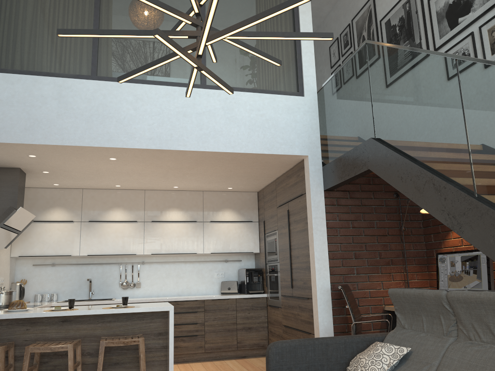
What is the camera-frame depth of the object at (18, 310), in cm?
408.3
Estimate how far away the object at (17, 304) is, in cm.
409.9
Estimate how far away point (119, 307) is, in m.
4.071
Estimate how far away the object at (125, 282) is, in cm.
627.4
